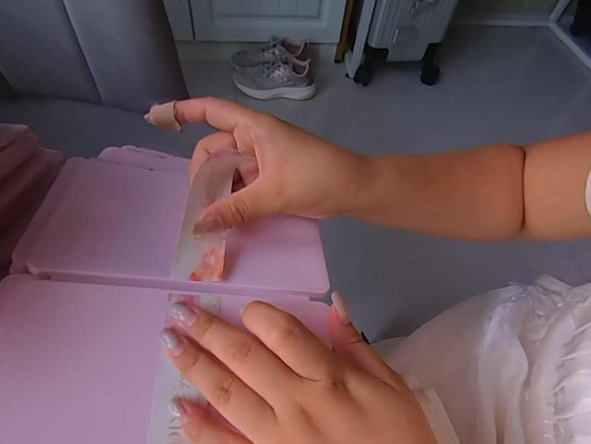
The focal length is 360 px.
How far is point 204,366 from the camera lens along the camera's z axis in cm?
18.5

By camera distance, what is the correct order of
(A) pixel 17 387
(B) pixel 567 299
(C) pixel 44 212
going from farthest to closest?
(B) pixel 567 299 → (C) pixel 44 212 → (A) pixel 17 387

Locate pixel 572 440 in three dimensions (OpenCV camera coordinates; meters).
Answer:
(0.149, 0.118, 0.196)

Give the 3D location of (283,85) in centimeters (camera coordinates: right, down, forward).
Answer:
(-3.7, -43.3, 115.1)

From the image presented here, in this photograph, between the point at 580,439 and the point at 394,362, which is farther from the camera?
the point at 394,362

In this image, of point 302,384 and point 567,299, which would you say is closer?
point 302,384

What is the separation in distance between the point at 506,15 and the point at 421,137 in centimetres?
54.8

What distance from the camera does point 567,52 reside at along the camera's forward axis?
157.5 centimetres

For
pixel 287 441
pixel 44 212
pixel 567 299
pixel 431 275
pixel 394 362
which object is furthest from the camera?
pixel 431 275

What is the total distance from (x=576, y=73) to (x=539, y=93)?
0.514 ft

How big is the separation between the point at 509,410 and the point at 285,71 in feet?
3.53

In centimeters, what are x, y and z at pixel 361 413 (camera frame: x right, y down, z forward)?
(3.1, 8.9, 16.9)

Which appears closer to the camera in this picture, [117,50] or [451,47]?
[117,50]

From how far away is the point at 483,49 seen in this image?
1.49 metres

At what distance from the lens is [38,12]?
0.32m

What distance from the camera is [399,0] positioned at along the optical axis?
103.7 centimetres

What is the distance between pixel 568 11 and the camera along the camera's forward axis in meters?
1.52

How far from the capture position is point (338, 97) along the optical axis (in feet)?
4.16

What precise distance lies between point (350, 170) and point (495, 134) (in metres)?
1.76

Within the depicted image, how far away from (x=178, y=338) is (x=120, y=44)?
28.1cm

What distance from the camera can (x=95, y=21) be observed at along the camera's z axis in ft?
1.05

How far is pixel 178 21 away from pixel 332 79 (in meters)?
0.57

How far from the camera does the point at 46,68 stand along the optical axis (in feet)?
1.18
